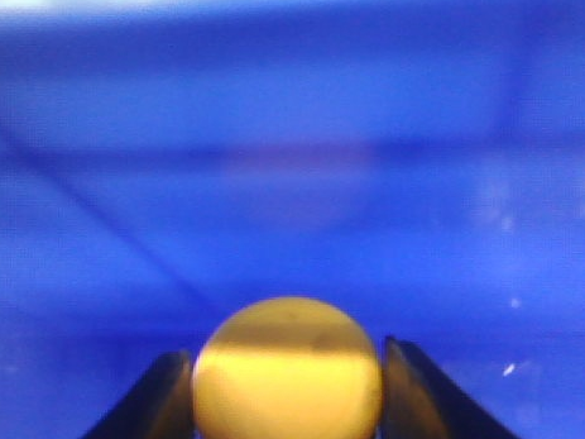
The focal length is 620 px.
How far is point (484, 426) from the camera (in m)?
0.084
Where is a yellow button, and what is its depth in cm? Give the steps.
Location: (286, 377)
Endpoints: (193, 393), (380, 393)
Span in the image = 380 - 193 = 187 px
Actual span ~ 3.2 cm
Depth = focal length * actual span / span in the image = 620 * 3.2 / 187 = 10.6 cm
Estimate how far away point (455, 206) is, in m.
0.097
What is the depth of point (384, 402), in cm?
11.2
